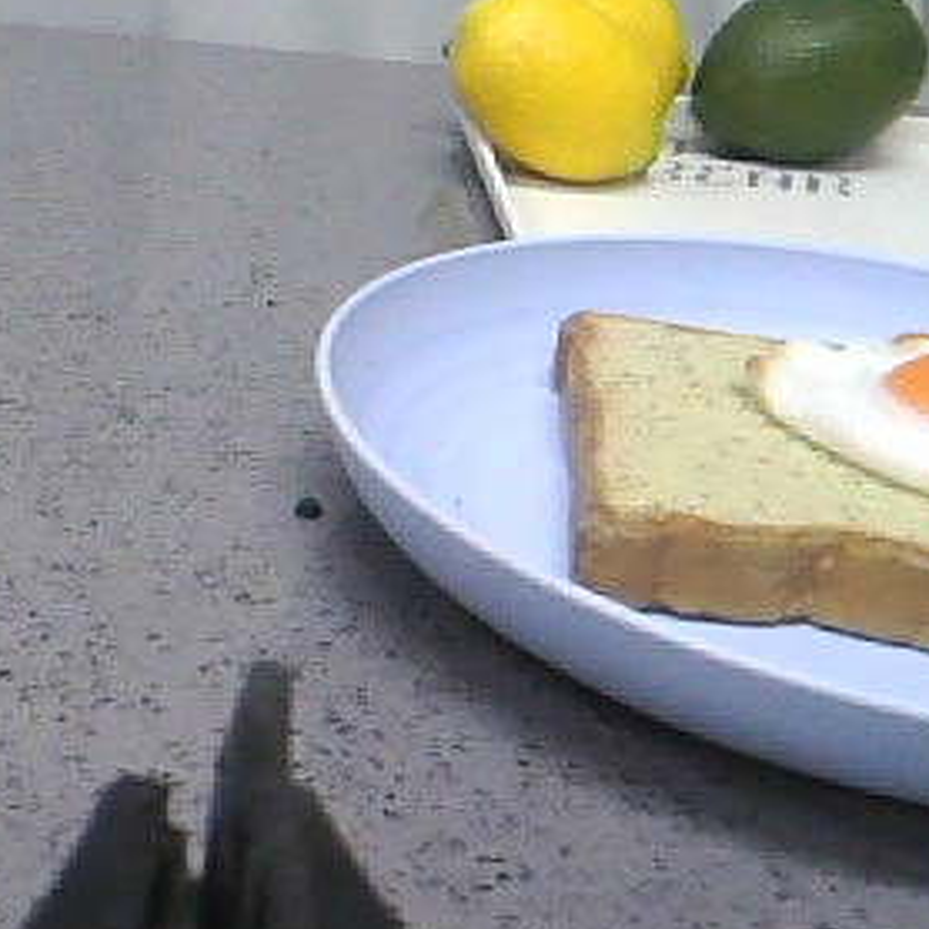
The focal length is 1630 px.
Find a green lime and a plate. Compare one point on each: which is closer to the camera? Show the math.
Green lime: pixel (813, 65), depth ~ 59.1 cm
Plate: pixel (436, 359), depth ~ 37.6 cm
Compare the depths: 37.6 < 59.1
Closer to the camera: plate
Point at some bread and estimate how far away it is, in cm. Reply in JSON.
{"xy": [710, 516], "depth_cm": 29.0}
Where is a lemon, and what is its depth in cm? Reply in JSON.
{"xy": [563, 58], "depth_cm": 54.1}
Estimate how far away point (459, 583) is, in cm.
27.5
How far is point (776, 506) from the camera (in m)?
0.296
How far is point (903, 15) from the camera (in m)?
0.604
